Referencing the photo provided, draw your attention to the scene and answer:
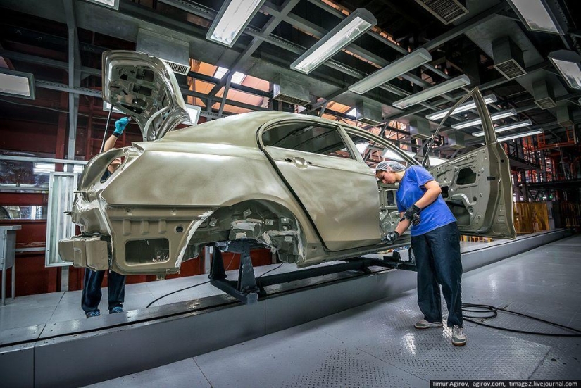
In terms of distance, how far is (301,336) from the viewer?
2057 mm

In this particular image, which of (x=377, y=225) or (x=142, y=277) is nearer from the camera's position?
(x=377, y=225)

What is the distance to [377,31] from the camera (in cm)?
472

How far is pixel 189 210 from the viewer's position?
4.86ft

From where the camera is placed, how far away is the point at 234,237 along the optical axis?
1813mm

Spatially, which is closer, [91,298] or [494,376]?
[494,376]

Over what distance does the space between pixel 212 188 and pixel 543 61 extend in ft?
22.1

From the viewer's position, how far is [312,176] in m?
2.01

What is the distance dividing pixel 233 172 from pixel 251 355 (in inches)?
51.5

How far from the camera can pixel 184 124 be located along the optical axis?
17.0 ft

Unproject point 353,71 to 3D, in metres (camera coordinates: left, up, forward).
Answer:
(-1.11, 2.17, 4.43)

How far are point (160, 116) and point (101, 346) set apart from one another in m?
1.71

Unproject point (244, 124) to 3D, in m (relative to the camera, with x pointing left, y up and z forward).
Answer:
(0.35, 0.54, 1.93)

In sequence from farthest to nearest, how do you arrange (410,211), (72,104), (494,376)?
(72,104), (410,211), (494,376)

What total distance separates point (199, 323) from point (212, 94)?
4230mm

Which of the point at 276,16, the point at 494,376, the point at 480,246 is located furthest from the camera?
the point at 480,246

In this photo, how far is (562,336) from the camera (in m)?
1.92

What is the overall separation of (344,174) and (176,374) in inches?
74.0

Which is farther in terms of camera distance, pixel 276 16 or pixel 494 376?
pixel 276 16

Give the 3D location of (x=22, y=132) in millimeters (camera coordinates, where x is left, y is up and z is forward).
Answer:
(5480, 1251, 5121)

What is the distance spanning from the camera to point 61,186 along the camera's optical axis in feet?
12.7

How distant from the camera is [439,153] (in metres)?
10.8

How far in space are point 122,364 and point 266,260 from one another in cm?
429
